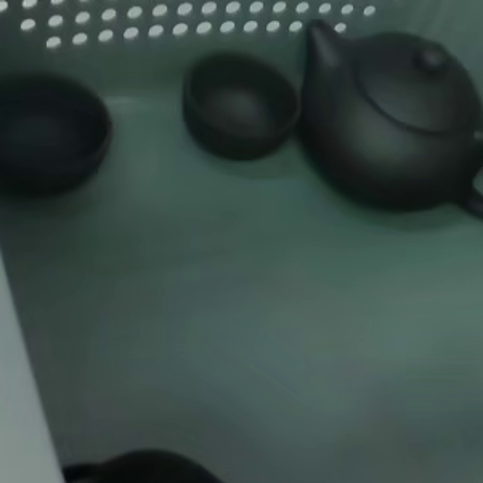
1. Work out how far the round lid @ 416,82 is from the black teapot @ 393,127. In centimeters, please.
The direct distance between the round lid @ 416,82 and the black teapot @ 393,127 works out to 2.1 centimeters.
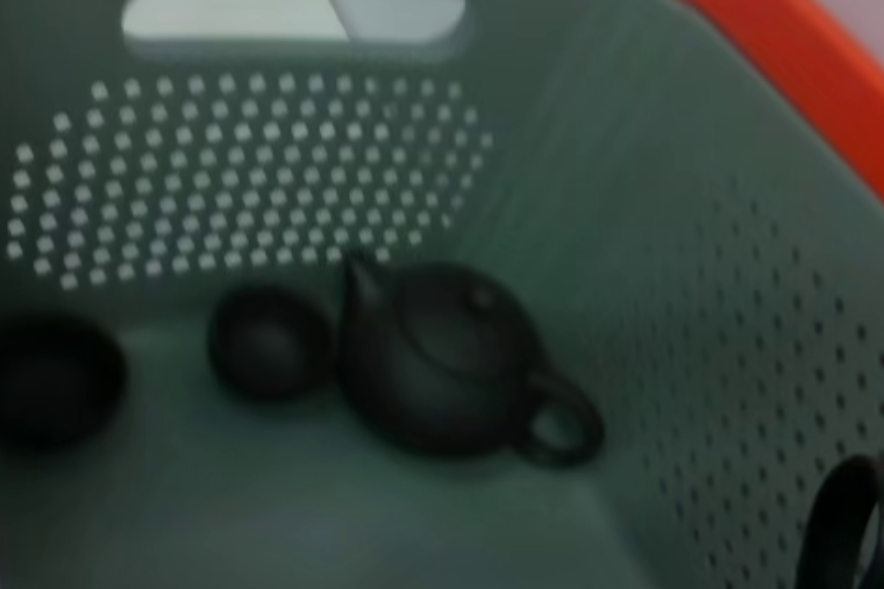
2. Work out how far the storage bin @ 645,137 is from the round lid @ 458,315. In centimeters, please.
The direct distance between the storage bin @ 645,137 and the round lid @ 458,315 works out to 8.9 centimeters.
